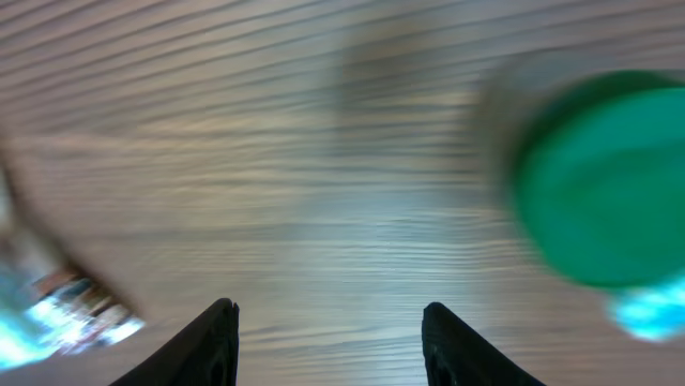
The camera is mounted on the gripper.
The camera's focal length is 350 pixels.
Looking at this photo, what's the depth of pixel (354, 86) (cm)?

Roughly 17.7cm.

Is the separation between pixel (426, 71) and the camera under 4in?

Nope.

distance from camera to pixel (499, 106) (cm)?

Roughly 17.2cm.

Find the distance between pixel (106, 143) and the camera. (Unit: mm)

Roughly 213mm.

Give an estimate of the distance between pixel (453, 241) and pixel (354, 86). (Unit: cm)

Roughly 11.0cm.

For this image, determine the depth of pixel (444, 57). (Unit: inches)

Roughly 6.5in.

